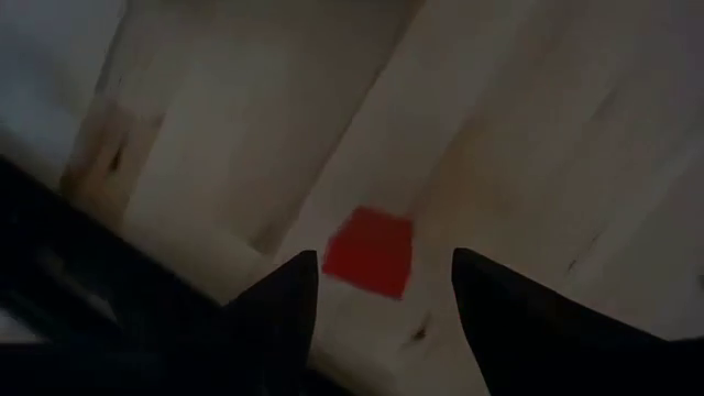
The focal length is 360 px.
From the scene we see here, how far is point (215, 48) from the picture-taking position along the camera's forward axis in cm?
18.7

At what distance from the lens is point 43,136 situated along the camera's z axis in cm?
21.6

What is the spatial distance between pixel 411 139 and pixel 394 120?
1.3 centimetres

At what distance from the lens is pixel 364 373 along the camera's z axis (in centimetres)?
20.9

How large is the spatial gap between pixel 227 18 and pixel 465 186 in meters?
0.149

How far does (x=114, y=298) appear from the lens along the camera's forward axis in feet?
0.669

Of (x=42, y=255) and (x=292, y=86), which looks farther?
(x=42, y=255)

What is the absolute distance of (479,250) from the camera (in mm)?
183

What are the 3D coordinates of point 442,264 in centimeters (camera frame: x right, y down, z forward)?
(4.7, 3.3, 18.8)

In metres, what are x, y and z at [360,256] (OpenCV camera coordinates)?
(0.002, 0.021, 0.138)

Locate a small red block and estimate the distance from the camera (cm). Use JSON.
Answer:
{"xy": [372, 253], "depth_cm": 13.8}

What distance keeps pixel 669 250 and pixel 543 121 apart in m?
0.085

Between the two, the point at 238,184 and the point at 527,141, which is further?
the point at 238,184

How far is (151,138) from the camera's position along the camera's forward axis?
0.668ft

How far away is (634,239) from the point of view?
0.169 m

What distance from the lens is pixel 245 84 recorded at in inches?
7.38

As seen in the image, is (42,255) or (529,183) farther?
(42,255)

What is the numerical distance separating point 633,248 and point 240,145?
205 millimetres
